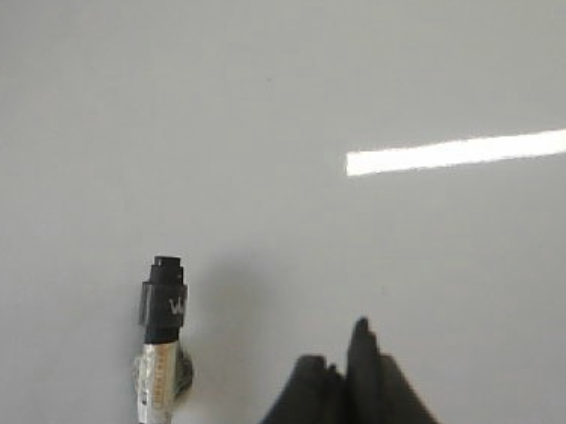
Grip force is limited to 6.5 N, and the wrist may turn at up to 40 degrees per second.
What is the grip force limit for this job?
6.5 N

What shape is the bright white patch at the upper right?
It is a long, thin strip, slightly tilted.

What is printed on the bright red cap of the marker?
The cap is black, not red.

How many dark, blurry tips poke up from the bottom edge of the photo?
Two

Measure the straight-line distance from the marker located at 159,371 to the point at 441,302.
roughly 14.7 cm

